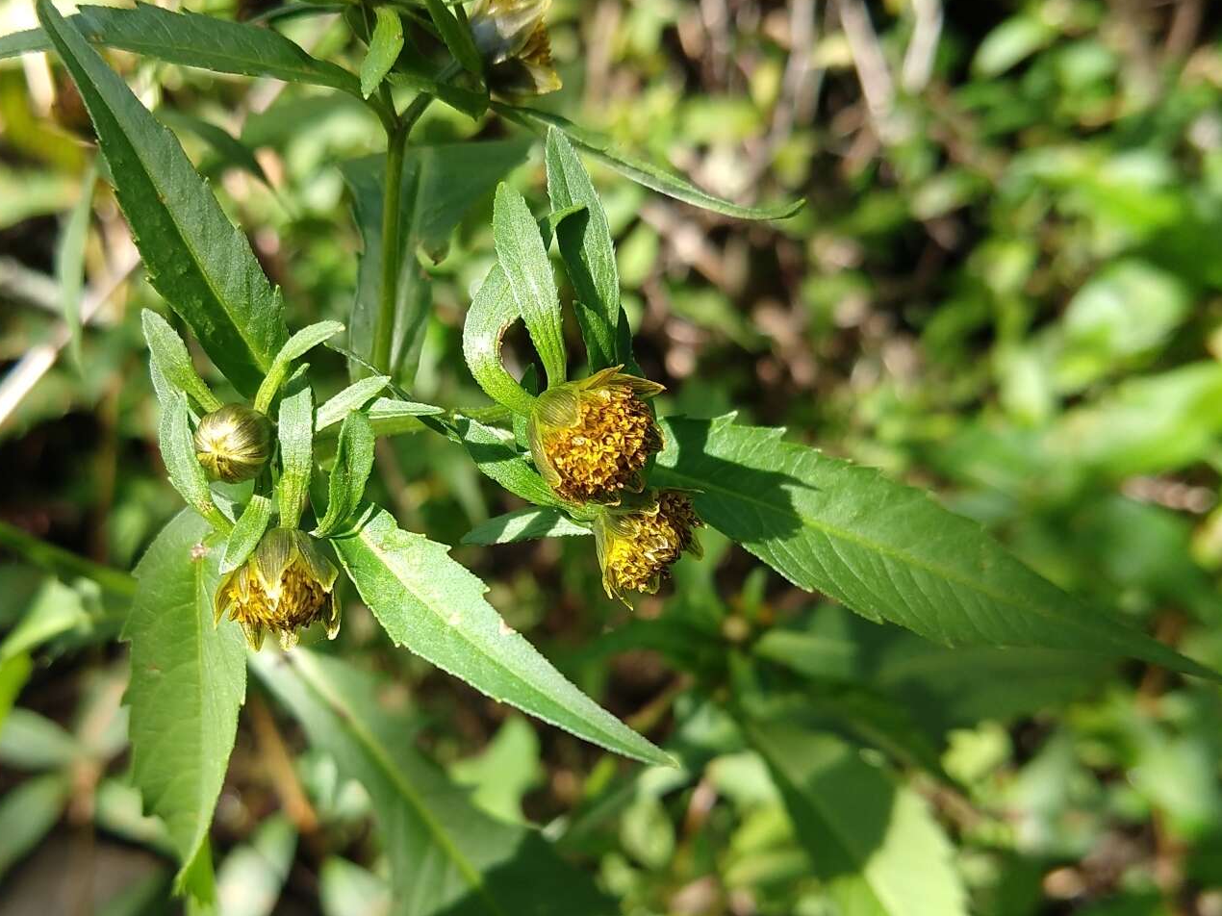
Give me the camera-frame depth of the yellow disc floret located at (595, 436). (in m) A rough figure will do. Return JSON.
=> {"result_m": 0.16}
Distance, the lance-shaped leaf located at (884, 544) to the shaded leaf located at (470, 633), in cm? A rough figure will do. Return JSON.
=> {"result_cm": 4}
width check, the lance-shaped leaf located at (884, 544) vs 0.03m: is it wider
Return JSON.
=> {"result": false}
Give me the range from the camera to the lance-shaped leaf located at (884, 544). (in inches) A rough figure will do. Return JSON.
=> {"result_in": 7}
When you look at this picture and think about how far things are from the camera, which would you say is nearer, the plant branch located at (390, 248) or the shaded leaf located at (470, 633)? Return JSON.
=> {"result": "shaded leaf"}
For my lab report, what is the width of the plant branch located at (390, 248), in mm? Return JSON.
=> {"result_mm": 2}
